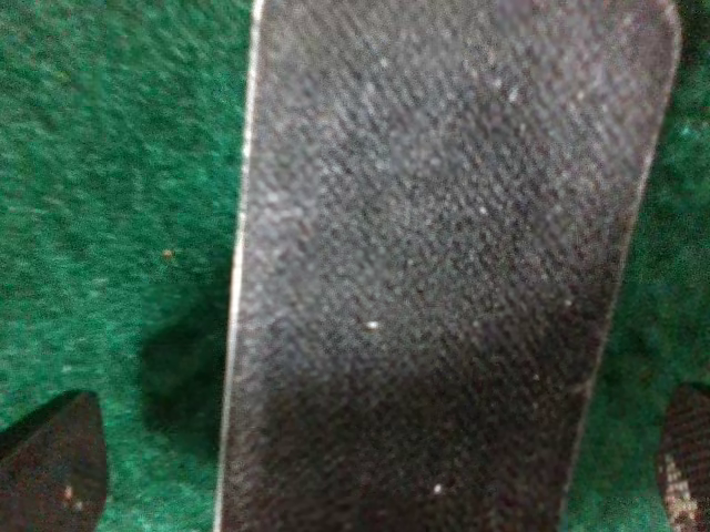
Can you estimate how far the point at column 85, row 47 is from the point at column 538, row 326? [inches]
They're about 3.6 inches apart.
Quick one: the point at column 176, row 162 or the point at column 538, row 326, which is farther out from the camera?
I'd go with the point at column 176, row 162.
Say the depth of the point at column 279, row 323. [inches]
3.9 inches or so.
